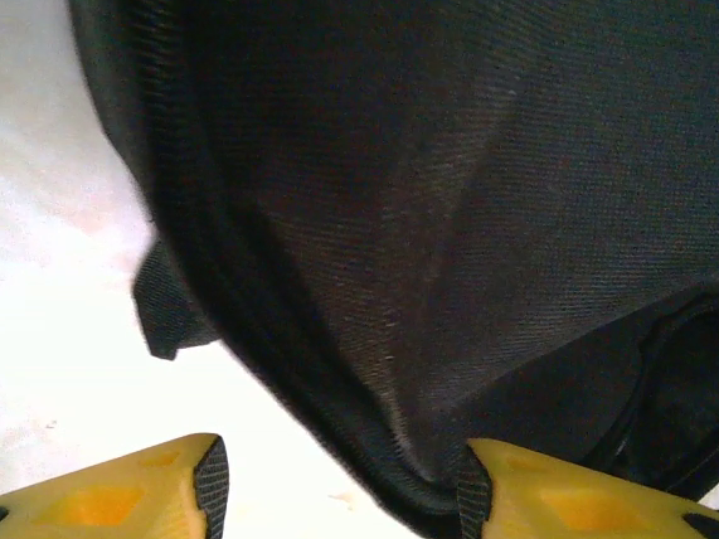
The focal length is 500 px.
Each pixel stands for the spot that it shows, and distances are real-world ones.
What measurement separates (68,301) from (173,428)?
0.230 feet

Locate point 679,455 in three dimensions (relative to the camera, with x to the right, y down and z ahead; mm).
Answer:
(131, 76, 205)

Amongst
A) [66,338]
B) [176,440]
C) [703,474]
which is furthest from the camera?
[703,474]

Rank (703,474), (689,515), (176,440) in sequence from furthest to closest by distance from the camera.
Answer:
(703,474) → (176,440) → (689,515)

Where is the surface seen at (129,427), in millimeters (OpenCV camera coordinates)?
(-93, 64, 194)

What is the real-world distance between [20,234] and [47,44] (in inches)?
2.34

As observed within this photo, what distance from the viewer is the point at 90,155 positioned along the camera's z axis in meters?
0.158

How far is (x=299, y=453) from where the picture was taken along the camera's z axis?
0.794 feet

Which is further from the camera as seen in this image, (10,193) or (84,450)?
(84,450)

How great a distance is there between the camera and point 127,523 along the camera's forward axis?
6.1 centimetres

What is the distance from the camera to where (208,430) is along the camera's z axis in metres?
0.212

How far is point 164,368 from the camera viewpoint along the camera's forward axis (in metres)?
0.193

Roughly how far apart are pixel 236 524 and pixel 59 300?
0.464ft

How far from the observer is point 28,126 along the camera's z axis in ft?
0.484

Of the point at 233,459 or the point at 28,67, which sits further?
the point at 233,459

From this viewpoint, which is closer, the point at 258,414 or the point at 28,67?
the point at 28,67

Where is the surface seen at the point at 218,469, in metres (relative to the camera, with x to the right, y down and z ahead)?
(-0.026, 0.036, 0.088)

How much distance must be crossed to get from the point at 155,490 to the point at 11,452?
149mm

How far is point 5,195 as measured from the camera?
15.0 cm

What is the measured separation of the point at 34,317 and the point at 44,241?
28 mm

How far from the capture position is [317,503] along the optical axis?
259 millimetres

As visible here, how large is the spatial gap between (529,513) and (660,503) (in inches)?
0.75

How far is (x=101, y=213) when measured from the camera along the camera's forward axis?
16.5 cm
